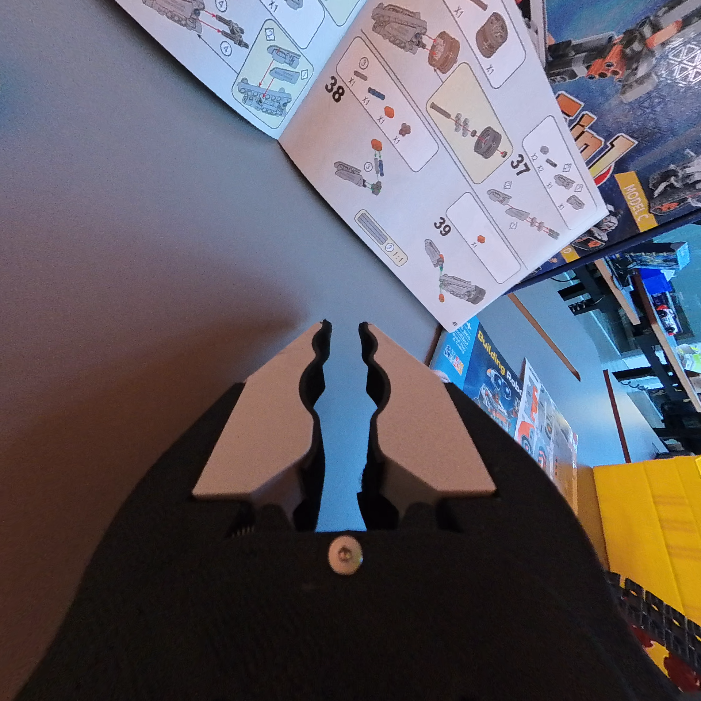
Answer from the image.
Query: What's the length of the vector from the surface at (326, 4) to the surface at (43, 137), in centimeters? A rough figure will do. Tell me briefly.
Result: The straight-line distance between the surface at (326, 4) and the surface at (43, 137) is 14 centimeters.
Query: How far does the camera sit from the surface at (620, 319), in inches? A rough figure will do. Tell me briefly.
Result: From where the picture was taken, the surface at (620, 319) is about 182 inches away.
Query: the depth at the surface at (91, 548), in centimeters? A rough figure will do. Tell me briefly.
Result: In this image, the depth of the surface at (91, 548) is roughly 8 centimeters.
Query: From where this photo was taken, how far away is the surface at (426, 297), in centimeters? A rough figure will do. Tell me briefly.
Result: From the viewpoint of this photo, the surface at (426, 297) is 22 centimeters away.
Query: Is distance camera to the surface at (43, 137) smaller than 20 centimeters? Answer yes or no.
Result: yes
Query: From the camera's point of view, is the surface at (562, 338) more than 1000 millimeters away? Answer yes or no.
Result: no
